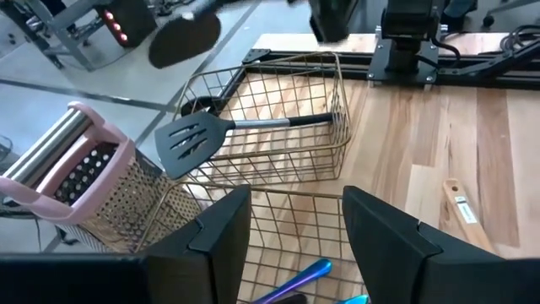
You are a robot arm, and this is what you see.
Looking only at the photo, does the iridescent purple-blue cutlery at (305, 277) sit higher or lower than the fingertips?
Lower.
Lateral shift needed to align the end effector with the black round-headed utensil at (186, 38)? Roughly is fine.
9 centimeters to the left.
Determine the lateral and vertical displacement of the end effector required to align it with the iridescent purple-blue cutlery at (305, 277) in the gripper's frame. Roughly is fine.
4 centimeters to the right / 23 centimeters down.
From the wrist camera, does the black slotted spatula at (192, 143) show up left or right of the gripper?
Left.
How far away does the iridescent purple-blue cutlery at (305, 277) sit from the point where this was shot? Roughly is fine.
About 37 centimeters.
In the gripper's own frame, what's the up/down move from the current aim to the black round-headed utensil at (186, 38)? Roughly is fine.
7 centimeters up.
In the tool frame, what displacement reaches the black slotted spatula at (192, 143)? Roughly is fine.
13 centimeters to the left / 7 centimeters down / 29 centimeters forward.
